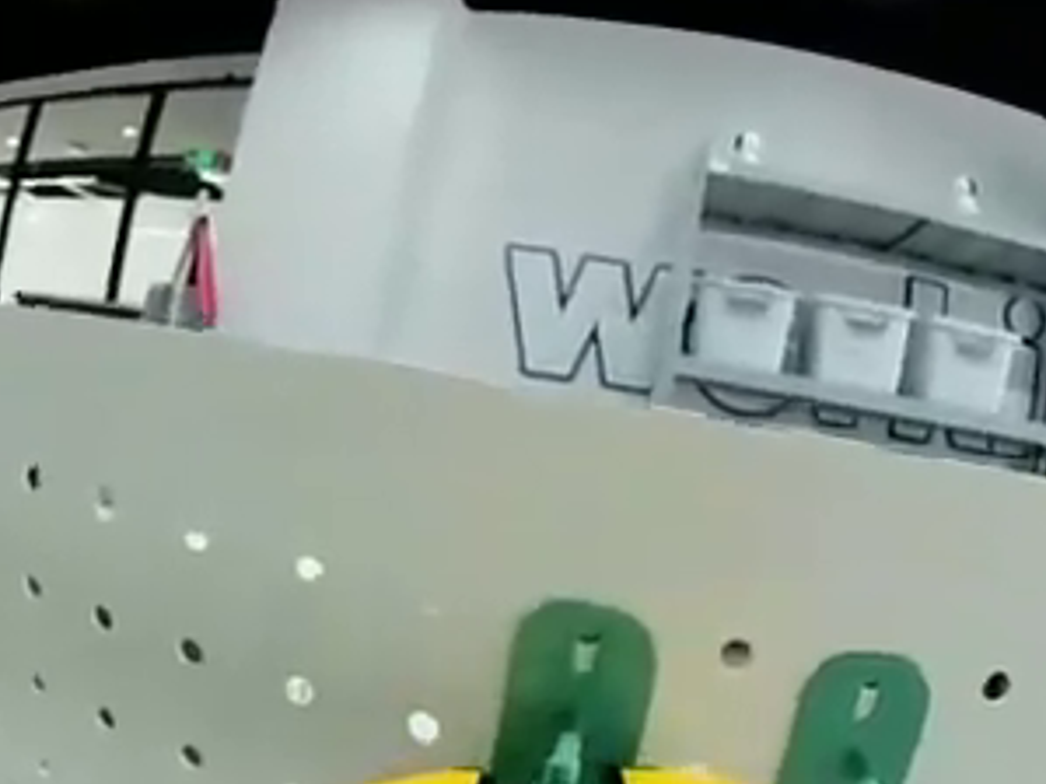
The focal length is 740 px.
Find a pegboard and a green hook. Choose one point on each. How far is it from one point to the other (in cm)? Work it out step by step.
Pegboard: at (50, 614), depth: about 14.2 cm
Green hook: at (568, 719), depth: about 12.3 cm
Offset across the image: about 12.1 cm
Depth offset = 14.2 - 12.3 = 1.9 cm
Total distance = sqrt(offset across the image^2 + depth offset^2) = sqrt(12.1^2 + 1.9^2) = 12.2 cm
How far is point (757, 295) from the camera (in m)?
1.92
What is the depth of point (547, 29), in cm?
252.5
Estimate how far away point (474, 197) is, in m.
2.57
